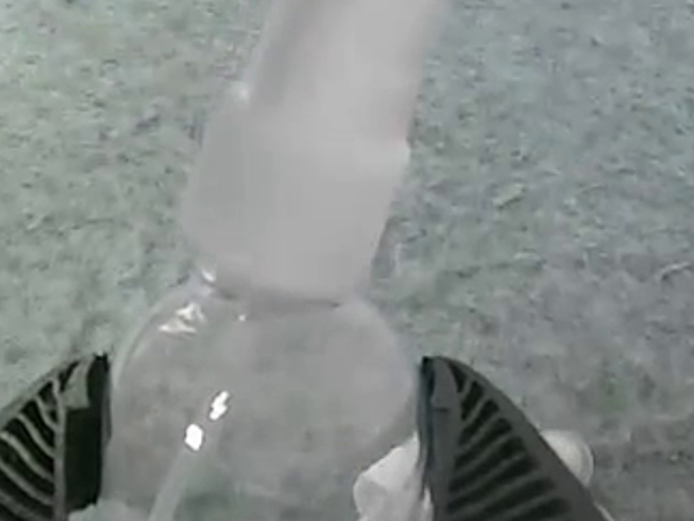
What's the depth of the spot at (93, 406) in this frame? (Unit: mm)
117
What's the 3D distance the spot at (93, 406) to the spot at (88, 457)? (Unit: mm)
6
I want the one farther from the camera, the spot at (35, 361) or the spot at (448, 397).
spot at (35, 361)
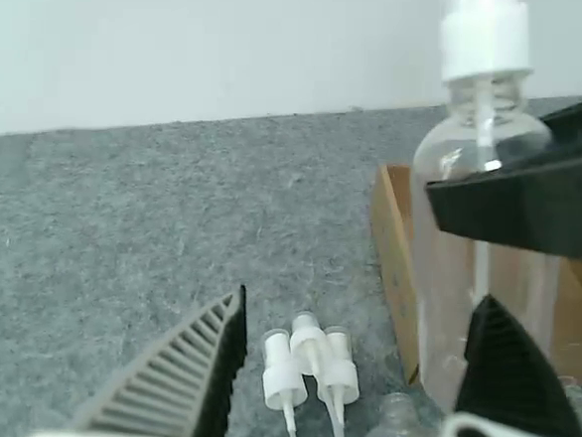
What's the depth of the spot at (63, 16) in this frame? (Unit: mm)
413
What's the 3D distance the spot at (298, 102) to the spot at (545, 245)? (Unit: mm)
447
I want the one farther from the camera, the spot at (48, 169) or the spot at (349, 408).
spot at (48, 169)
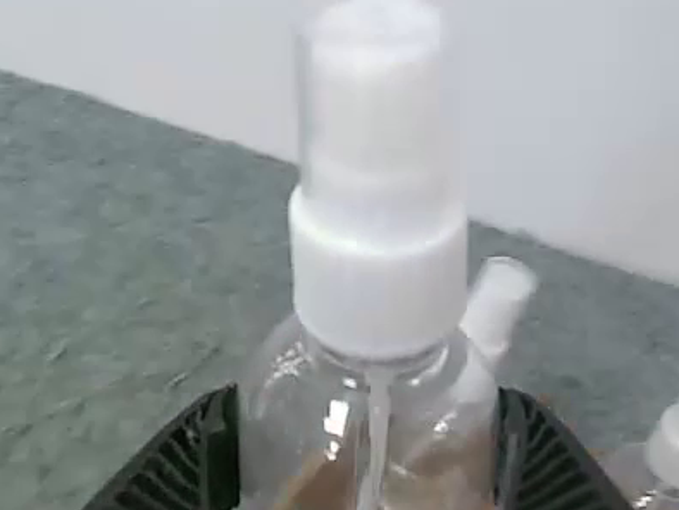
What's the depth of the spot at (31, 9) in this frame? (Unit: mm)
596
What's the 3D distance the spot at (235, 35) to the spot at (31, 9)? (Unit: mm)
166
I want the one farther from the camera, the spot at (161, 405) or the spot at (459, 388).
spot at (161, 405)
